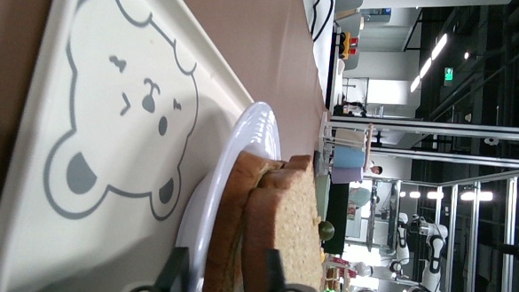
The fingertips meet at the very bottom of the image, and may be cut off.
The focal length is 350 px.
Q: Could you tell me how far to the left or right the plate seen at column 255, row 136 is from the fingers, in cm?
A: Right by 1.6 cm.
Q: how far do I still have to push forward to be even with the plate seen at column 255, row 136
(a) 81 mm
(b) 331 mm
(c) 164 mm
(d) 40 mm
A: a
